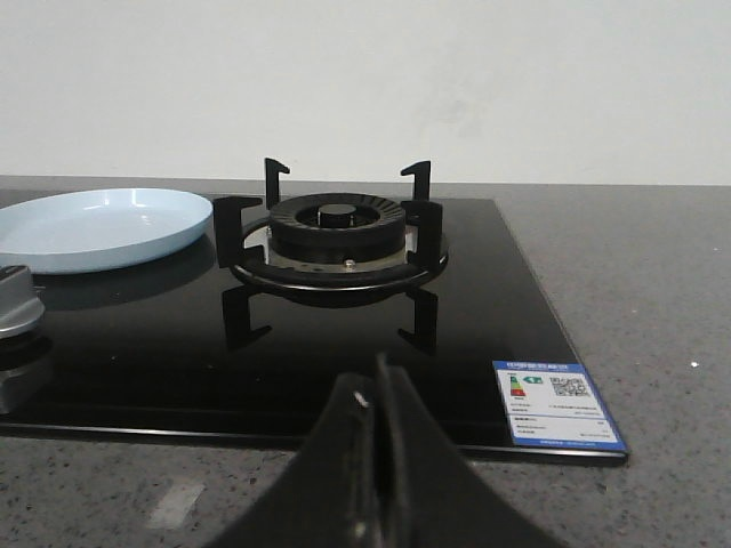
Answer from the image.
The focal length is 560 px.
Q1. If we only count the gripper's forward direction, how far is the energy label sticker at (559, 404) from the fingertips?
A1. Around 12.5 centimetres forward.

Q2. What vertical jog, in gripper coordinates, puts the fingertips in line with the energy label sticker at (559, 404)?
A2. Move 8.4 centimetres down.

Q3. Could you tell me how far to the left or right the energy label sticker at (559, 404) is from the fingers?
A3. 8.8 centimetres right.

